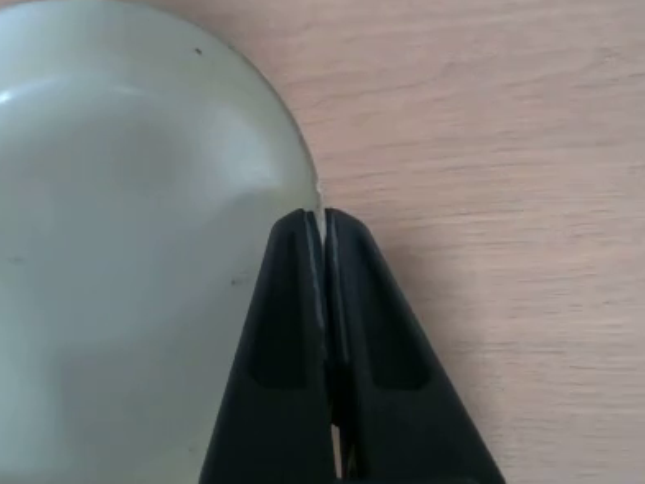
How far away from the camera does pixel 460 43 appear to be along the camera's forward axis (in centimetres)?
18.9

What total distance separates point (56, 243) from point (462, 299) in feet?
0.407

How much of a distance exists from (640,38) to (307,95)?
111 mm

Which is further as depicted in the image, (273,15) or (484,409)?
(273,15)

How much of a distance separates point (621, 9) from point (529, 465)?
0.152 metres

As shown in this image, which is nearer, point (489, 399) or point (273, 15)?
point (489, 399)

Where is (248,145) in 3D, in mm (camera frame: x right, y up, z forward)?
(-22, 29, 160)

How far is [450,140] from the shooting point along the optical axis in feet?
0.575

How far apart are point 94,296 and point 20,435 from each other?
1.82 inches

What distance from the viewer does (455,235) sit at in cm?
16.4

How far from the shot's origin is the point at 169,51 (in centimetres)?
15.8

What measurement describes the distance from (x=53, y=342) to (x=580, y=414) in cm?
15.0

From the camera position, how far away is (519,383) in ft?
0.483

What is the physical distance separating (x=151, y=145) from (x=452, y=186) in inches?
3.70

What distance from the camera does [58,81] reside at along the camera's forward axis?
16.3 cm

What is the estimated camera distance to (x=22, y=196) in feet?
0.536

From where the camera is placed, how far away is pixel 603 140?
171 millimetres

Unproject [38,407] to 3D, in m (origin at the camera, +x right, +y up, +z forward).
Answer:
(-0.085, -0.050, 0.154)

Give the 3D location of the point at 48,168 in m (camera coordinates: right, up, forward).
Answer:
(-0.088, 0.024, 0.164)

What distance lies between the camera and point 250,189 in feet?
0.518
